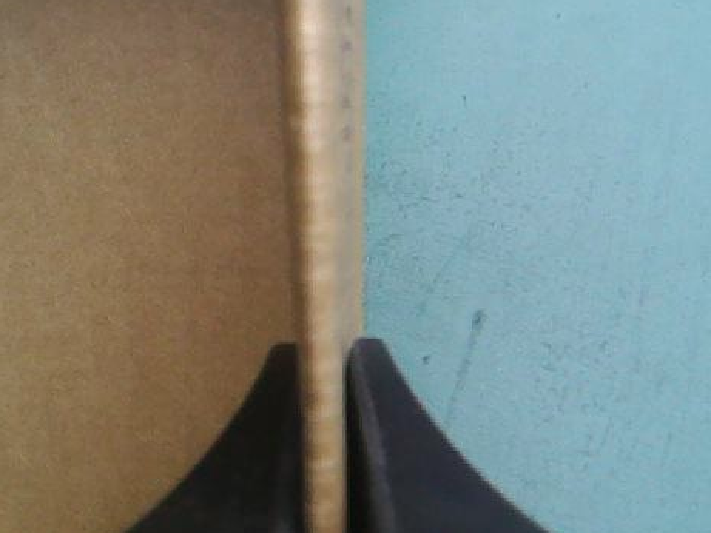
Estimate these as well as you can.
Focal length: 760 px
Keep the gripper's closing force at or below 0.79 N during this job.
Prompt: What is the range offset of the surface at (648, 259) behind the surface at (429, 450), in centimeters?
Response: 36.1 cm

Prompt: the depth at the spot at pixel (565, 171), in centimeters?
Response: 47.0 cm

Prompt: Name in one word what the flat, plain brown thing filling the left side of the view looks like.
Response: Cardboard

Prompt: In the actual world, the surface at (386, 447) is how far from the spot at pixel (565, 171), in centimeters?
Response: 40.8 cm

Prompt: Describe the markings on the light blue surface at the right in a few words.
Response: Small dark specks and smudges

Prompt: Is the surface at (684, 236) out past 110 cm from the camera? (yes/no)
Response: No

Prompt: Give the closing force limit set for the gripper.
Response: 0.79 N at most

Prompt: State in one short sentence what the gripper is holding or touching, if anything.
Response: The gripper's dark fingers appear to be pinching the upright edge of a brown panel.

